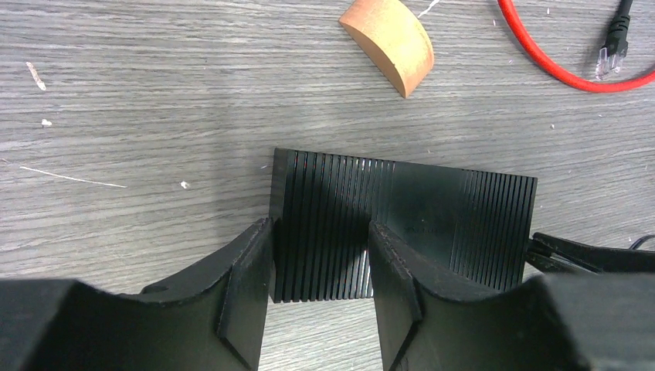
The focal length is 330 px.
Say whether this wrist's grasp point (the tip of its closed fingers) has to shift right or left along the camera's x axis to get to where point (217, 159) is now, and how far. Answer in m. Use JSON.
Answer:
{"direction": "left", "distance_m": 0.048}

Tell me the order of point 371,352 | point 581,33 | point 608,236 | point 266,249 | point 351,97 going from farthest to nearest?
point 608,236 → point 581,33 → point 371,352 → point 351,97 → point 266,249

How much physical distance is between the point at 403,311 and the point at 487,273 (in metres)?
0.113

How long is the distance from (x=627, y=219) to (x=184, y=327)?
317 millimetres

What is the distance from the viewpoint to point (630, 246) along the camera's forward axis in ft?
0.831

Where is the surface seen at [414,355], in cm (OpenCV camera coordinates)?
(2.0, 3.8, 7.5)

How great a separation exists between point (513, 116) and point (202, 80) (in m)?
0.179

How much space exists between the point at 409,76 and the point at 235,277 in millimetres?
131

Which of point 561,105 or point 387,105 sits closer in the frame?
point 387,105

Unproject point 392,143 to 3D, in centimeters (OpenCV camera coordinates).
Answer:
(3.5, -2.4, 17.9)

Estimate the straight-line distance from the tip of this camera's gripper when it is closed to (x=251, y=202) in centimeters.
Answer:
3.7

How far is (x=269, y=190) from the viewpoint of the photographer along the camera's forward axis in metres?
0.161

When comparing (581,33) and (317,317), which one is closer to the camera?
(317,317)

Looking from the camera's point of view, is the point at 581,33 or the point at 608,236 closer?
the point at 581,33

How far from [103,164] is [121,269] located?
0.151 ft

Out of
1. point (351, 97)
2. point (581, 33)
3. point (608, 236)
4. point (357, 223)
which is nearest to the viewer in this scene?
point (357, 223)

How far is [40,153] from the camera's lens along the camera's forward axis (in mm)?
131

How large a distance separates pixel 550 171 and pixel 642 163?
9.4 centimetres

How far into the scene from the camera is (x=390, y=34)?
15.7 cm

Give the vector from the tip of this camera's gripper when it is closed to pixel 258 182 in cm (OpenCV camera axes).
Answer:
(-3.0, -2.1, 1.0)

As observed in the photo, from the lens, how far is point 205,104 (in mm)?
148

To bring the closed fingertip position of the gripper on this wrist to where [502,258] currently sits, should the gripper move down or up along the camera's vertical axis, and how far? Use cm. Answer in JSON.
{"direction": "down", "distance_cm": 2.0}

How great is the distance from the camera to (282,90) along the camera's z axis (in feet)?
0.518

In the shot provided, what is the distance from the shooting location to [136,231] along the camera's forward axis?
14.4cm

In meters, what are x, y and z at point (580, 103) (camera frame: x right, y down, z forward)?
(0.169, -0.056, 0.221)

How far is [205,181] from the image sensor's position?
15.1 cm

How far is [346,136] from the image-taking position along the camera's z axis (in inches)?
6.72
